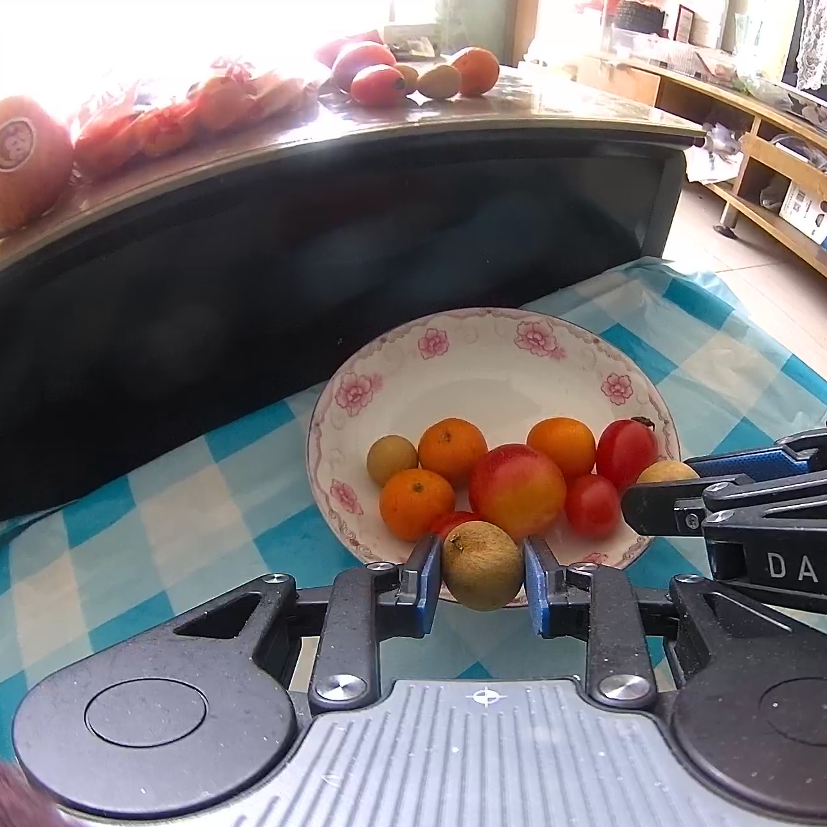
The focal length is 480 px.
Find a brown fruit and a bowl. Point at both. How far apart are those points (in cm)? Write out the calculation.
Brown fruit: pixel (483, 566), depth ≈ 13.7 cm
Bowl: pixel (487, 359), depth ≈ 28.5 cm
Difference across the image ≈ 8.3 cm
Depth difference = 28.5 - 13.7 = 14.8 cm
Total distance = √(difference across the image² + depth difference²) = √(8.3² + 14.8²) = 17.0 cm
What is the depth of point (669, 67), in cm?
107.2
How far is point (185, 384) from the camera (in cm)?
23.1
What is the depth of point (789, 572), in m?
0.089
